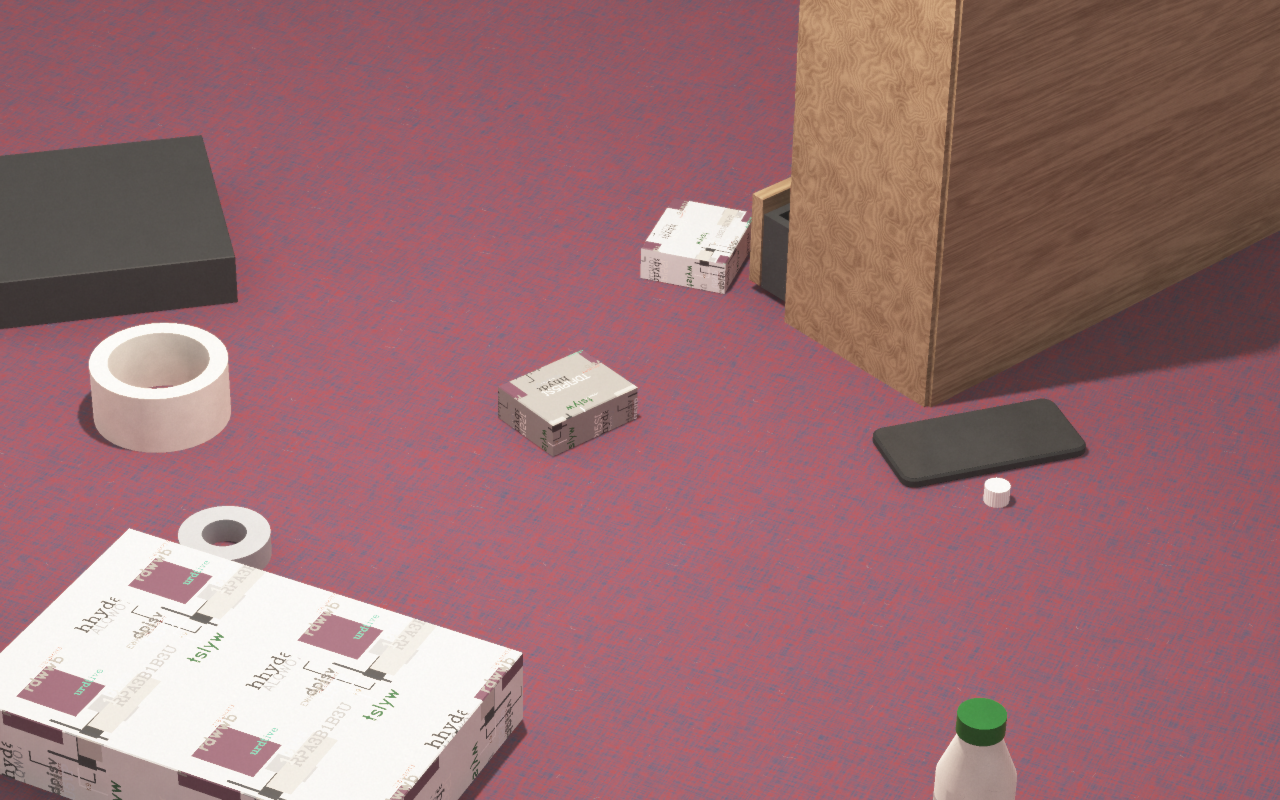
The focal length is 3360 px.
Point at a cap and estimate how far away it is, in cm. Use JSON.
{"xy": [996, 492], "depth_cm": 244.1}
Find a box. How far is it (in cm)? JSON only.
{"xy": [567, 402], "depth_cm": 250.0}
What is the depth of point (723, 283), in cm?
267.7
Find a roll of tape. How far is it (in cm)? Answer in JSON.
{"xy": [229, 529], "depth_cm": 239.3}
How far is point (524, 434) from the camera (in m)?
2.512
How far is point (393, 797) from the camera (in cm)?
208.6
